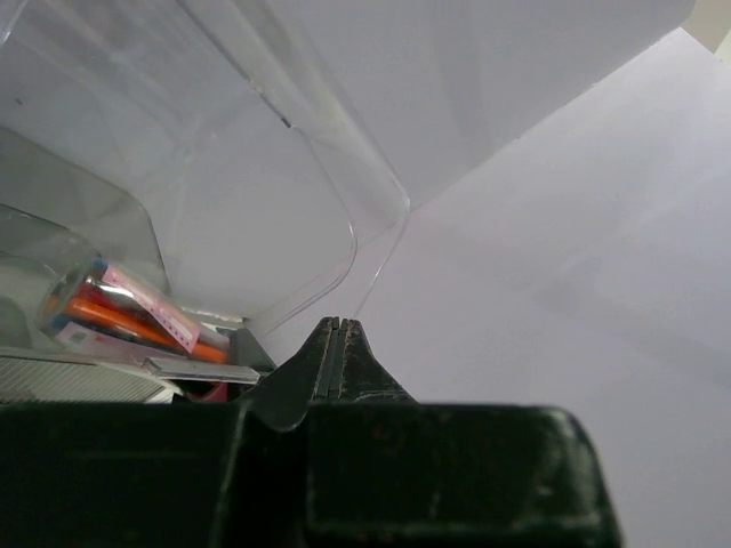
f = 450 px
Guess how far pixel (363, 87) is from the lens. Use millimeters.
Approximately 504 mm
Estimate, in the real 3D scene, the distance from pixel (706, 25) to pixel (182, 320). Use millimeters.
Approximately 1006 mm
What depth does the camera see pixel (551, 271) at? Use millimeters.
Approximately 764 mm
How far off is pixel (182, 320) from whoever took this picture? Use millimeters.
Approximately 247 mm
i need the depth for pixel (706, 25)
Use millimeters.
Approximately 783 mm
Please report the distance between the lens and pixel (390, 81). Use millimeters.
Approximately 526 mm
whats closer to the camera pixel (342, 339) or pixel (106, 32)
Pixel (342, 339)
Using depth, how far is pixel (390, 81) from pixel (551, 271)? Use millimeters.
Approximately 437 mm
